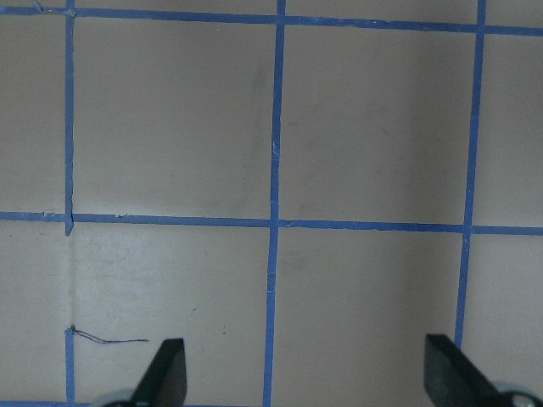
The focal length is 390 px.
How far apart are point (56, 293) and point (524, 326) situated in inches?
23.07

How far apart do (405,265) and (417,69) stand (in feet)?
0.774

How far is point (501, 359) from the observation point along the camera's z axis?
502 millimetres

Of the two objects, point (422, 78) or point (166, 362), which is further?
point (422, 78)

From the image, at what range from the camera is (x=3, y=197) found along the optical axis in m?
0.468

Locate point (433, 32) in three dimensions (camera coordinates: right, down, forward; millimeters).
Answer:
(188, -201, 462)

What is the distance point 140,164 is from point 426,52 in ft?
1.189

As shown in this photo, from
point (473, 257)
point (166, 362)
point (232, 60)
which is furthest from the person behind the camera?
point (473, 257)

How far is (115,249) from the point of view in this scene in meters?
0.477

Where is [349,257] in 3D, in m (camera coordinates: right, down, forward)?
(0.094, 0.066, 0.485)

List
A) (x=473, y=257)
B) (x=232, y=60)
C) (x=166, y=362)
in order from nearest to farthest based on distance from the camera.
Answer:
(x=166, y=362) → (x=232, y=60) → (x=473, y=257)

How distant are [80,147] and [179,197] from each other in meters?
0.129

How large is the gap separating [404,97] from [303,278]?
0.249 metres

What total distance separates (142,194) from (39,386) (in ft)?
0.907

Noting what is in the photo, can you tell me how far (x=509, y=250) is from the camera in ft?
1.604

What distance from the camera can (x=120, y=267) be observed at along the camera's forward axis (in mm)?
479

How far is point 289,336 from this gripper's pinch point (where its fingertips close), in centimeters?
34.9

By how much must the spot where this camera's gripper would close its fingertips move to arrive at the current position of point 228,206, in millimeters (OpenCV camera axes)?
(-66, -54, 315)

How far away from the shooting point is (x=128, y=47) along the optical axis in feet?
1.492

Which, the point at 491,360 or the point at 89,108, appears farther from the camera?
the point at 491,360

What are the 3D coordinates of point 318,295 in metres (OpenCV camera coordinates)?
(0.056, 0.114, 0.488)

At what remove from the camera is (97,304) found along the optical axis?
0.482 metres

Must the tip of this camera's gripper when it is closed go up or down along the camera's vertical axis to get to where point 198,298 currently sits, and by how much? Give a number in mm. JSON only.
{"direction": "down", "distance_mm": 60}

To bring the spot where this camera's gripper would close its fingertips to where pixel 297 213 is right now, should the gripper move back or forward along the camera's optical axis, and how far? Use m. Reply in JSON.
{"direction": "forward", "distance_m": 0.318}

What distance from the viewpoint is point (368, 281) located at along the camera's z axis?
1.601 ft

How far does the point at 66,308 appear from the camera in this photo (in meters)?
0.482
